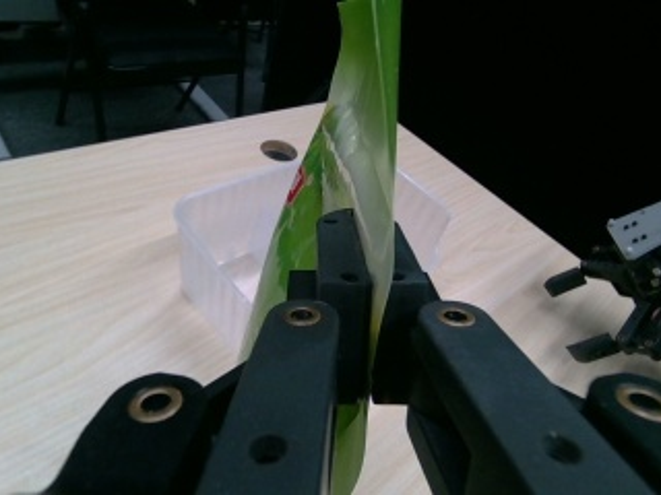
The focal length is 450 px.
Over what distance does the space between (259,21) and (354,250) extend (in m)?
2.776

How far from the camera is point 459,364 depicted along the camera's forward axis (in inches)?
2.57

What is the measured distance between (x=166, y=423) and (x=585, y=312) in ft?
1.893

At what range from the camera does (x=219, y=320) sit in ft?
1.163

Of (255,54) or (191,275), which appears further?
(255,54)

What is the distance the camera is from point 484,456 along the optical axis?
5.6 cm

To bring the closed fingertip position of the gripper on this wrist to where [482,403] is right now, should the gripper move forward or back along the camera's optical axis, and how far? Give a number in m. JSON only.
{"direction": "back", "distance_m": 0.054}

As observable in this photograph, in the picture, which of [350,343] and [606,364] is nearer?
[350,343]

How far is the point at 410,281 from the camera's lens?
0.274ft

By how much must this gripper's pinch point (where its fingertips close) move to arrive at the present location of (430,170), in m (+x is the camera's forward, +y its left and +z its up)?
(0.553, -0.140, 0.116)

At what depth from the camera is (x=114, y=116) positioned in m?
1.585

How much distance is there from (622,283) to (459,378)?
1.584 ft

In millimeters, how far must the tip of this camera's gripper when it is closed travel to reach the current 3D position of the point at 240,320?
227

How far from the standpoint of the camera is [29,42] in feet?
5.867

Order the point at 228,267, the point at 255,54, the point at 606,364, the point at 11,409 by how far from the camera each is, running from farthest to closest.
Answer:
the point at 255,54, the point at 606,364, the point at 228,267, the point at 11,409

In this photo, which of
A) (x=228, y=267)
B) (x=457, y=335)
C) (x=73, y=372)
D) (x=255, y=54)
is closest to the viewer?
(x=457, y=335)

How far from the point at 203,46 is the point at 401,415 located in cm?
116.4

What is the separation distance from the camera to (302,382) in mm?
60

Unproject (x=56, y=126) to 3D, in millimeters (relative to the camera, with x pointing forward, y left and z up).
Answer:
(1469, 914, 404)

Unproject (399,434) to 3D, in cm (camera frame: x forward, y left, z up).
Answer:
(35.8, -5.5, -14.9)

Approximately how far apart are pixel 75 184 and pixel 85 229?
6.8cm

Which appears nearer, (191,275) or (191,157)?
(191,275)

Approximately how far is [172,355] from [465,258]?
0.352 meters

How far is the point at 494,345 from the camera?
0.070m

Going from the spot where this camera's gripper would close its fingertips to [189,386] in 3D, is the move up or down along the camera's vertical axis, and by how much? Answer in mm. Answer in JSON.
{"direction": "down", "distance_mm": 17}

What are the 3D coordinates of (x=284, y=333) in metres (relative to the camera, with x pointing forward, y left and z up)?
(0.070, 0.007, -0.013)

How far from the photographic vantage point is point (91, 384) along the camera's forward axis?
0.319 m
